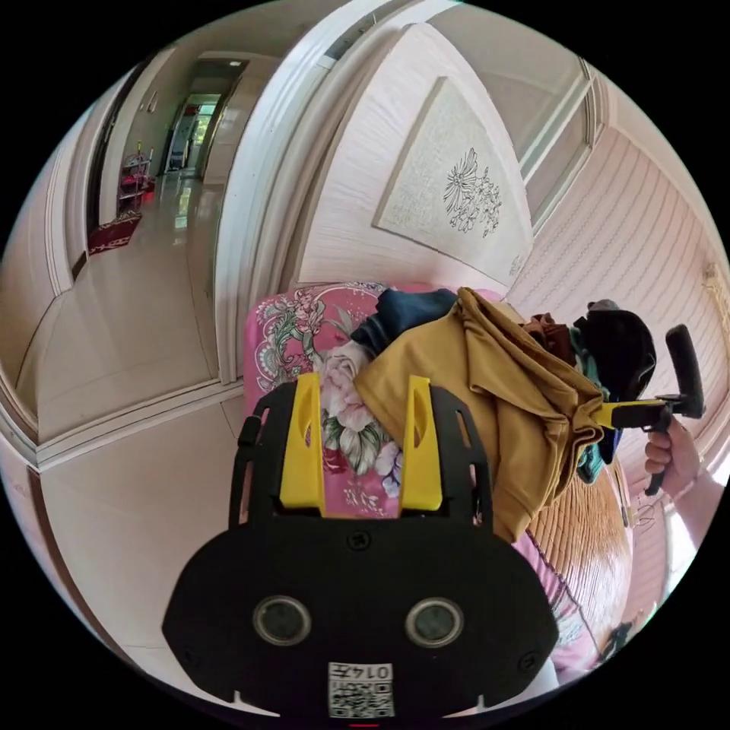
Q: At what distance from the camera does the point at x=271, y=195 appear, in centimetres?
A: about 24.4 cm
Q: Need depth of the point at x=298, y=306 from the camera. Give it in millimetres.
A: about 287 mm
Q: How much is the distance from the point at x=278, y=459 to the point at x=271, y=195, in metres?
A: about 0.373 m
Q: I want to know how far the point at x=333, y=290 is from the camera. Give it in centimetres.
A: about 31.9 cm
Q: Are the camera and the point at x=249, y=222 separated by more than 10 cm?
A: yes
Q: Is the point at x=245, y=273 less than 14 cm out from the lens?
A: no
